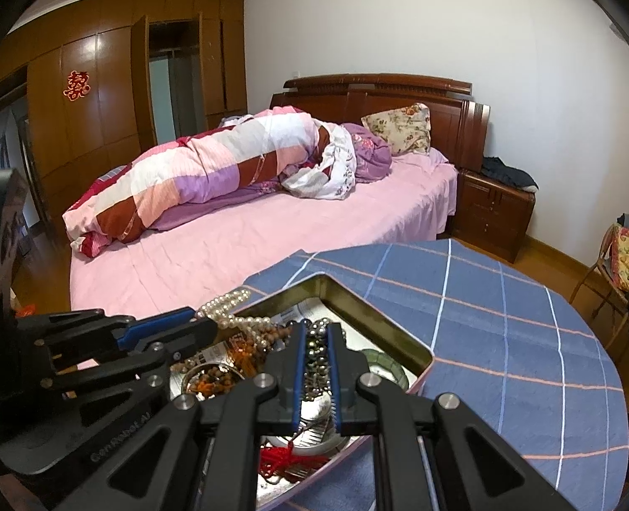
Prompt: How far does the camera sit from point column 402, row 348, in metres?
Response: 0.211 metres.

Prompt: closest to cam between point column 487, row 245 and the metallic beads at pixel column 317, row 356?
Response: The metallic beads at pixel column 317, row 356.

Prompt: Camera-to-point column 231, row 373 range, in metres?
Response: 0.179 metres.

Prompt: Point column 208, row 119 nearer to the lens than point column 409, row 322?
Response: No.

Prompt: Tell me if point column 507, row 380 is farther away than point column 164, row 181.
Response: No.

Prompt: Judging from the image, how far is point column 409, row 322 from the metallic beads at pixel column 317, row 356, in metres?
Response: 0.182 metres.

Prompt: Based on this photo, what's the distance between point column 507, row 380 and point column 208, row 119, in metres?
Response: 3.052 metres.

